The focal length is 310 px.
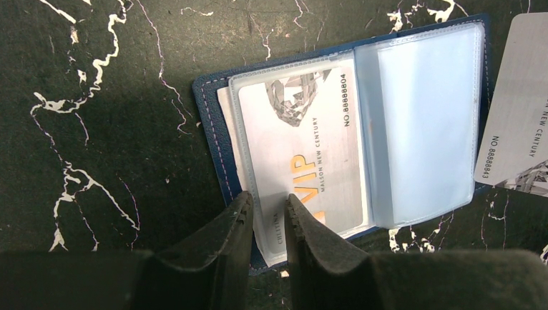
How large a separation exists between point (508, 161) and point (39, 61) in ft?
0.715

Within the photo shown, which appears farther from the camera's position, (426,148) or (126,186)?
(426,148)

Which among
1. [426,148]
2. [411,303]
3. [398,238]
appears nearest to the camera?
[411,303]

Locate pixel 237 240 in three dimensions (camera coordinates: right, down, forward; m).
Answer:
(-0.011, 0.027, 0.096)

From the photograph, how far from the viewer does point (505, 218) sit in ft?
0.688

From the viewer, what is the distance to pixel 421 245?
19.3 cm

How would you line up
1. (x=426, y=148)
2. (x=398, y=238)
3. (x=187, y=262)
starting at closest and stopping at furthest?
(x=187, y=262) → (x=426, y=148) → (x=398, y=238)

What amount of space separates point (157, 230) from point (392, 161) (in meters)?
0.118

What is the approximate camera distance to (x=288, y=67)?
13.5 centimetres

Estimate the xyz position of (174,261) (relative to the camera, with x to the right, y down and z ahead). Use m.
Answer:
(-0.022, 0.024, 0.069)

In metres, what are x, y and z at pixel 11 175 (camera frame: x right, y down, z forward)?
(-0.106, 0.008, 0.122)

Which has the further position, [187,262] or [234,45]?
[234,45]

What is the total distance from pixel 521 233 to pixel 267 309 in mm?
189

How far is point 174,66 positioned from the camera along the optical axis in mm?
130

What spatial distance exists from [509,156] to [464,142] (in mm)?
22

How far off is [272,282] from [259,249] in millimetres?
27

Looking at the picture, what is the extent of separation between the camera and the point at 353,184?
158 millimetres

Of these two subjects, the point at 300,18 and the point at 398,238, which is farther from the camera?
the point at 398,238

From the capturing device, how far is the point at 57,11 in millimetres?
115

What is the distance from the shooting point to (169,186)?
0.461ft

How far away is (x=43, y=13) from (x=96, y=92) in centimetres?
3.2

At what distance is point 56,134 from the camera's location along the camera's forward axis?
12.3cm

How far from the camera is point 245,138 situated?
135 mm
